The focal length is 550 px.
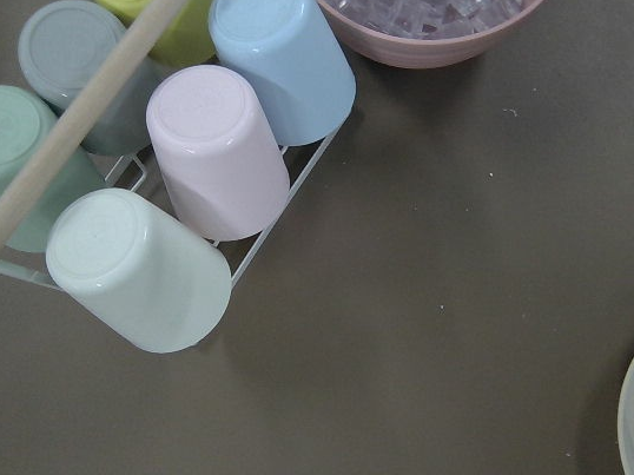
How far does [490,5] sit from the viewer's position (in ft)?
1.316

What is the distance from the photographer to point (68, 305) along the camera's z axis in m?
0.422

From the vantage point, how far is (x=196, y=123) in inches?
10.87

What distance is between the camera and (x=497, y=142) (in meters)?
0.429

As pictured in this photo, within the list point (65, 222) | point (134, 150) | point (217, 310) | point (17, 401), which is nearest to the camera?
point (65, 222)

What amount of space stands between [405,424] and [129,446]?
0.200 m

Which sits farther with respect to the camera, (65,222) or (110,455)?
(110,455)

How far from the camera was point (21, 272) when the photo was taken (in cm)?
28.5

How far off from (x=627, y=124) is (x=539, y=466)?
0.882 feet

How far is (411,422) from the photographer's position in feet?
1.268

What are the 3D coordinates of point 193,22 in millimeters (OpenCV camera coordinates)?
(-73, -128, 333)

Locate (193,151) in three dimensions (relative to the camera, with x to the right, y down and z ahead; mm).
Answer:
(-61, -42, 273)

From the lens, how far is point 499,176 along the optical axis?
0.423m

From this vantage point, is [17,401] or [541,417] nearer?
[541,417]

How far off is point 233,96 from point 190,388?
22.5 centimetres

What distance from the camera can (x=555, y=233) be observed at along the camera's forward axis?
41.0 centimetres

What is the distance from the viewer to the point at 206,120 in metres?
0.277

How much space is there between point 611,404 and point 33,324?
43.0cm

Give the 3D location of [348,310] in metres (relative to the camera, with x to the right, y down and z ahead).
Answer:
(0.023, 0.055, 0.407)

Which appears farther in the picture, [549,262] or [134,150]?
[549,262]

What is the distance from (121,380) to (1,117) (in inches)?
8.15

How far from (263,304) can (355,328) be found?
7.1 centimetres

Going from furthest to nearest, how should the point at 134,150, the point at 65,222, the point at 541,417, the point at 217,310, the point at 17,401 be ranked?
the point at 17,401, the point at 541,417, the point at 134,150, the point at 217,310, the point at 65,222
